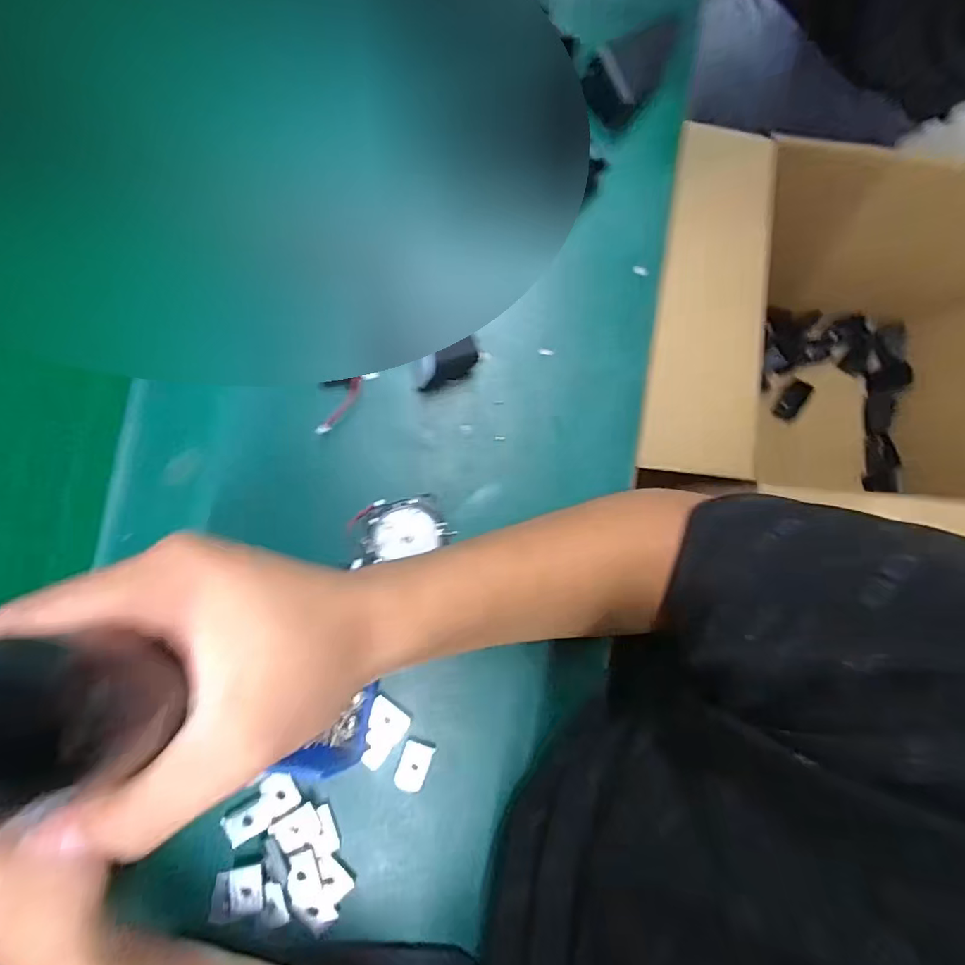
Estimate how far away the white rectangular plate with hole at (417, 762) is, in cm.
34.9
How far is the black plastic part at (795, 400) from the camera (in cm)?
94.0
